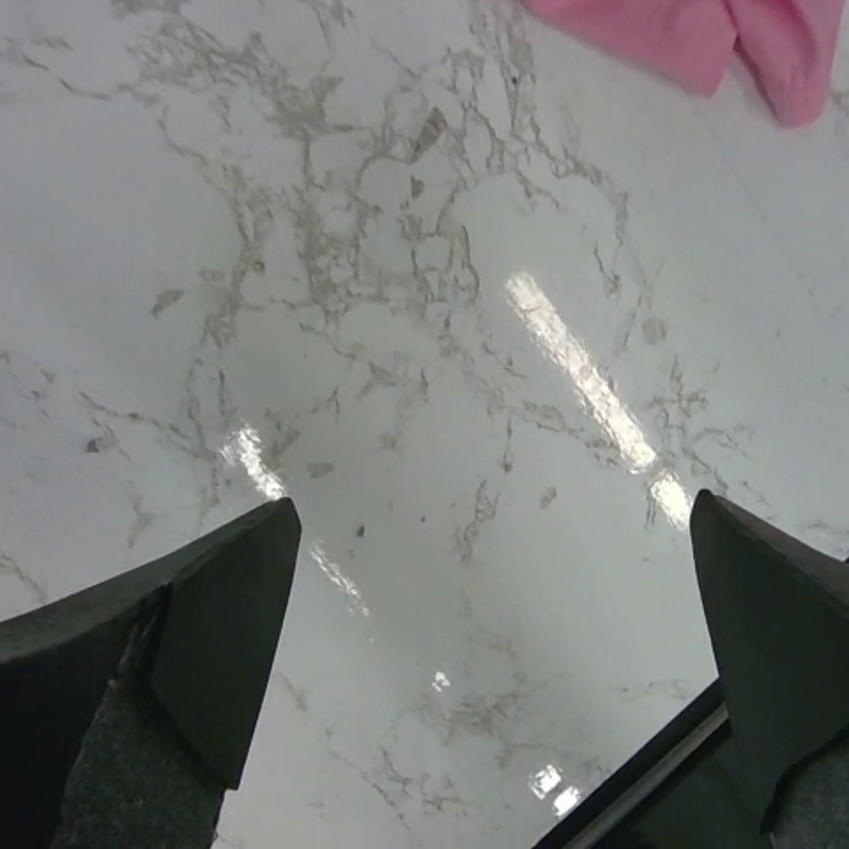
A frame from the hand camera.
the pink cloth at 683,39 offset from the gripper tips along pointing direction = 245 mm
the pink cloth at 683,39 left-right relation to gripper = right
